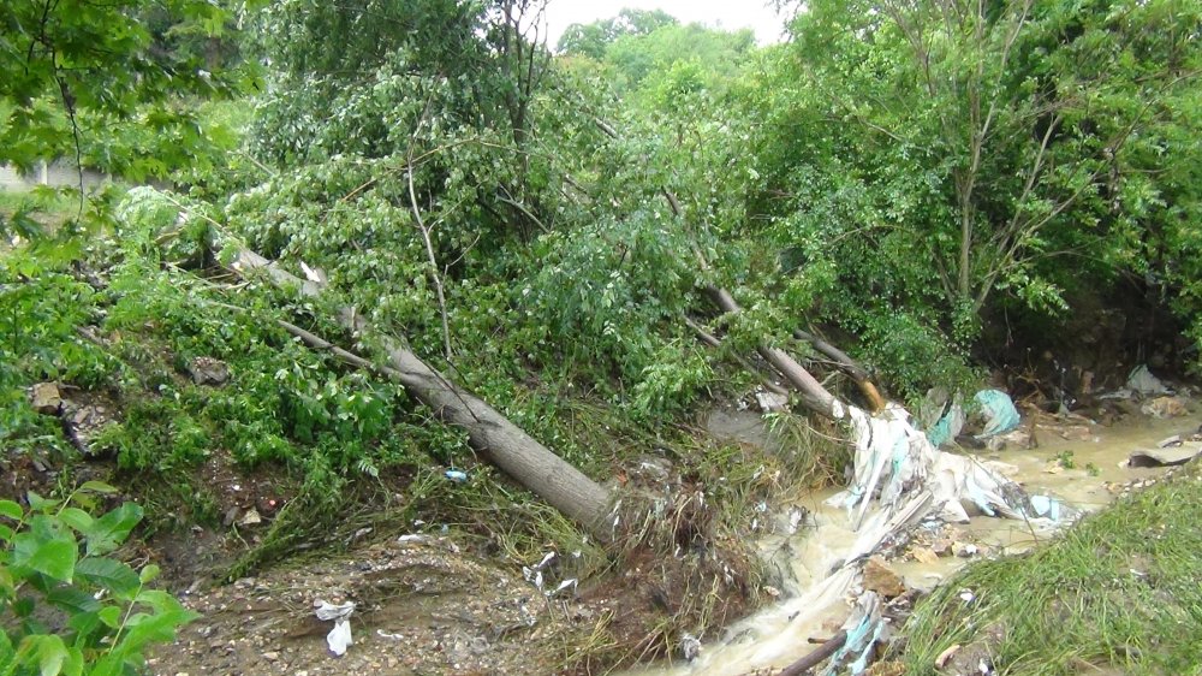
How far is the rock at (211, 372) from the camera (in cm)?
513.7
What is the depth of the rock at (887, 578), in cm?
450.8
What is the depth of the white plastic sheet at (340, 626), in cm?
414.8
